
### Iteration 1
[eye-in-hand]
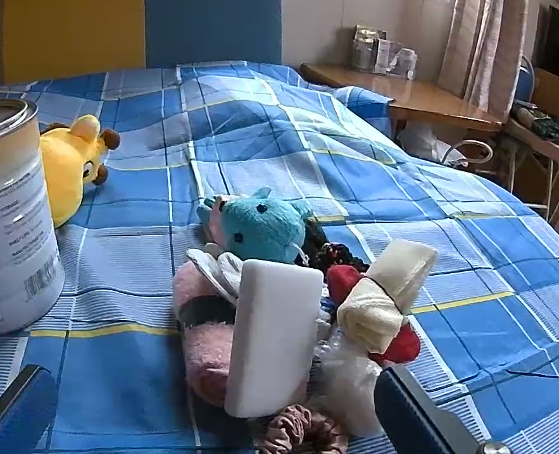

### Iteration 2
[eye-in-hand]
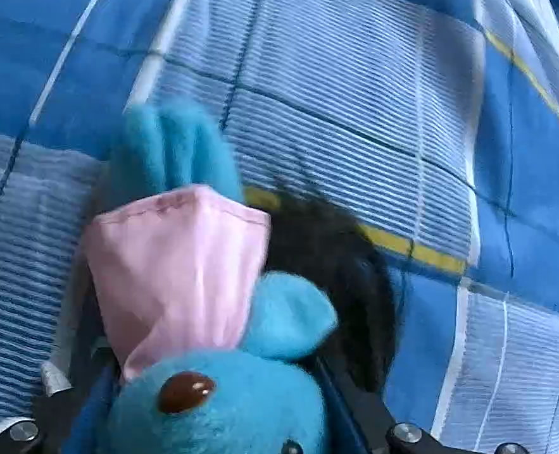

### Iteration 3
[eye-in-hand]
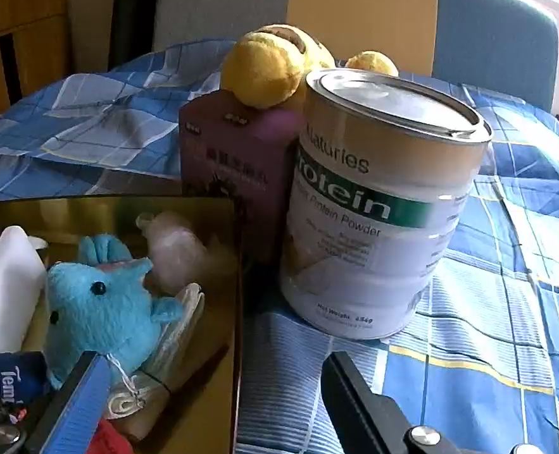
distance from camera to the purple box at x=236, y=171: 11.8 inches
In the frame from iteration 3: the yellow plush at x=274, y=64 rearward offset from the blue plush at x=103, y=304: 3.1 inches
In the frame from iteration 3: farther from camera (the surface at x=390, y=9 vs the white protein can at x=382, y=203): the surface at x=390, y=9
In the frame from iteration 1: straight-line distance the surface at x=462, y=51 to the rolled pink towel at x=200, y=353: 64.2 inches
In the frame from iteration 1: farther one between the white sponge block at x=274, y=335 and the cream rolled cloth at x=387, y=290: the cream rolled cloth
